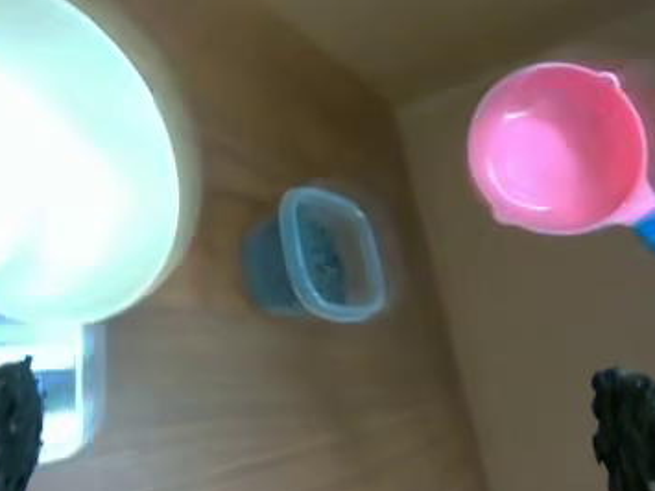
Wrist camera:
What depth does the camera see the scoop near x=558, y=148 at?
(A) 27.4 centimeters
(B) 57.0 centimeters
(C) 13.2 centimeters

(A)

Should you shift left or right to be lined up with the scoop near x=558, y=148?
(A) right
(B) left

(A)

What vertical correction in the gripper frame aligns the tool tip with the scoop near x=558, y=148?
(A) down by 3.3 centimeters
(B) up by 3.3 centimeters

(A)

